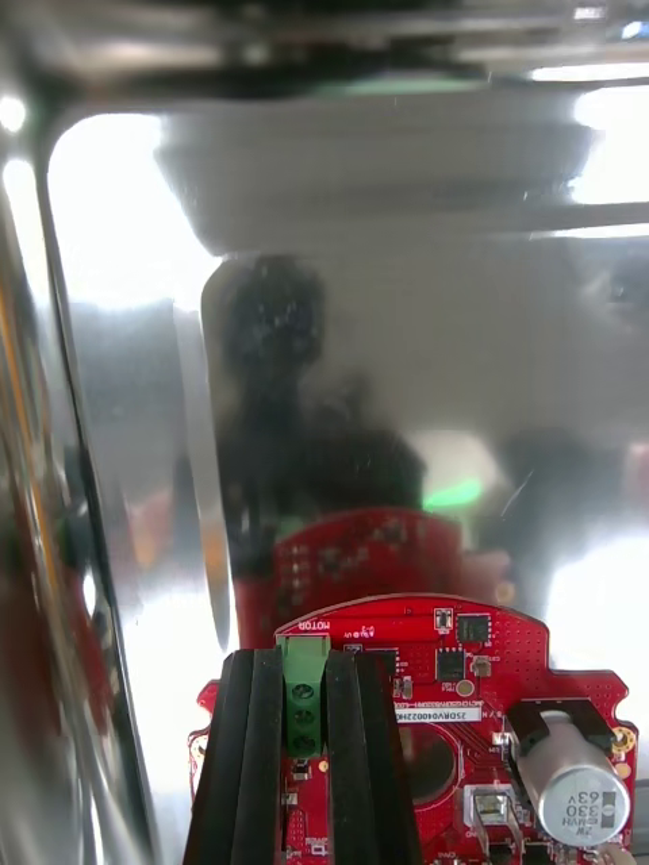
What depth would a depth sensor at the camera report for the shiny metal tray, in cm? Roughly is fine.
11

